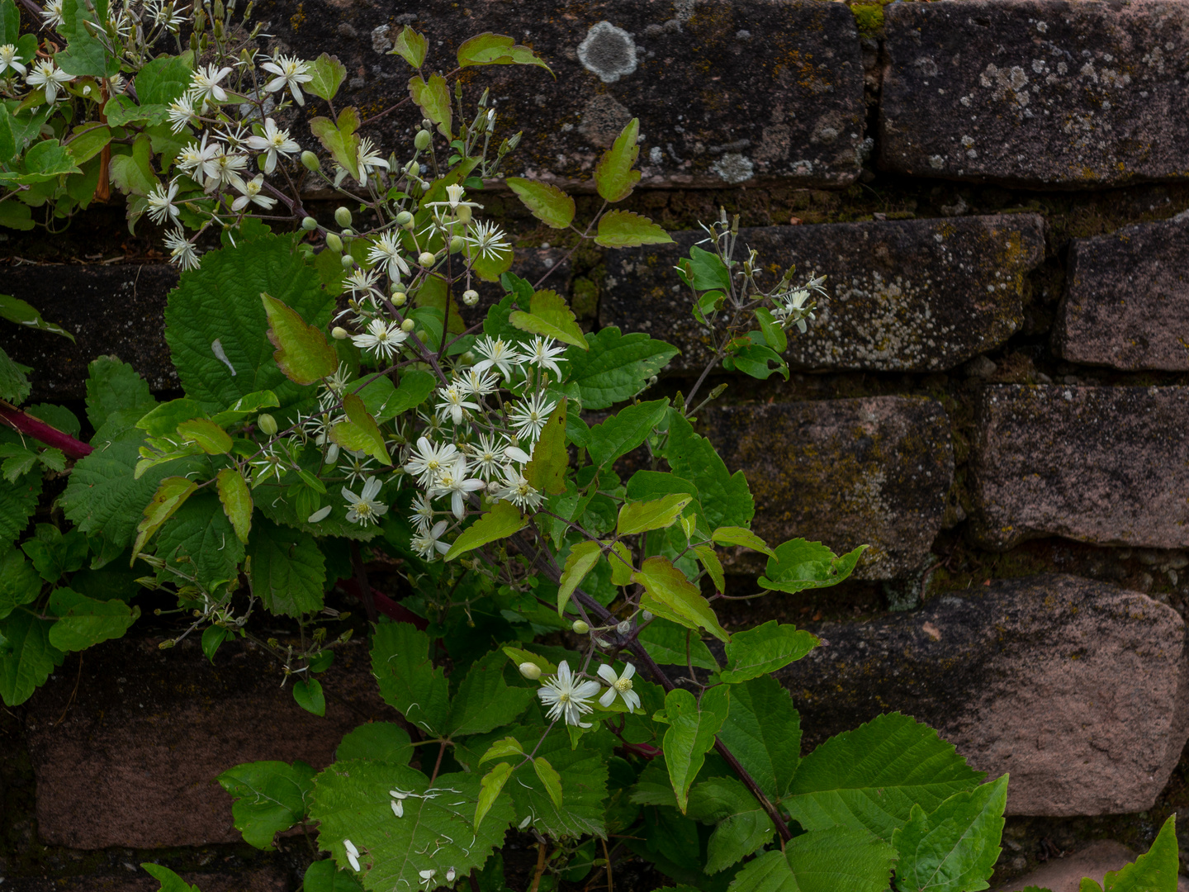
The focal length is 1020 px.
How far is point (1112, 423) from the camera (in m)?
0.467
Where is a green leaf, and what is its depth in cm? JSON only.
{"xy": [878, 775], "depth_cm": 37.8}
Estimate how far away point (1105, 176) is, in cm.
47.1
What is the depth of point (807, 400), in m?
0.460
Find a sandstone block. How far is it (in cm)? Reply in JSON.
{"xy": [864, 286], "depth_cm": 45.6}
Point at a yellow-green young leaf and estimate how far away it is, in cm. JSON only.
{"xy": [497, 53], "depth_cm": 34.8}
